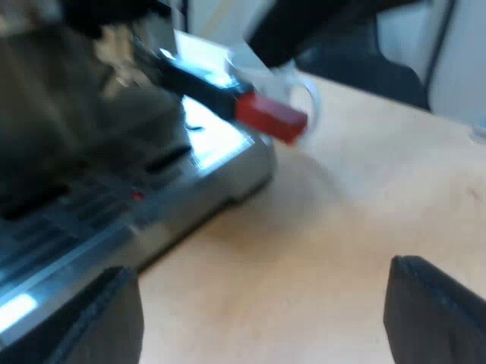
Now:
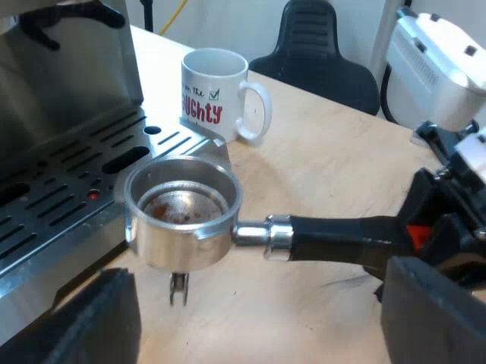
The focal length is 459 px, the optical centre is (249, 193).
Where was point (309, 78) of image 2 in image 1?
[351, 79]
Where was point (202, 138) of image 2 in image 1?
[247, 138]
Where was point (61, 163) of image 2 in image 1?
[103, 163]
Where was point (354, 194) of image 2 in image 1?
[413, 196]
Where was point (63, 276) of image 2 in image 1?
hidden
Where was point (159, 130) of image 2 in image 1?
[202, 128]
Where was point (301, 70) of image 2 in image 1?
[341, 71]
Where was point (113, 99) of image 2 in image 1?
[155, 98]
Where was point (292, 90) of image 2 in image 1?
[338, 88]
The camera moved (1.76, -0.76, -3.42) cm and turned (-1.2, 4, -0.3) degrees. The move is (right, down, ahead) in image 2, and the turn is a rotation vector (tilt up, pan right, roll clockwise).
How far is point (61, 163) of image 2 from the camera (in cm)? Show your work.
Match in image 1: (103, 163)
Lens distortion: small
Corrected for the turn = (103, 163) rotated by (1.2, -4, 0.3) degrees = (67, 152)
Disparity in y = 152 − 163 = -11 px
Pixels from centre = 152 − 193 = -41 px
Depth = (focal length × move down − pixels from centre × move ahead) ÷ disparity = (459 × (-0.76) − (-41) × (-3.42)) ÷ (-11) = (-348.84 − 140.22) ÷ (-11) = -489.06 ÷ (-11) = 44.5 cm
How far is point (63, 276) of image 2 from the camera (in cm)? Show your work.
Match in image 1: hidden, so can't triangulate
Depth by eye ≈ 36.4 cm
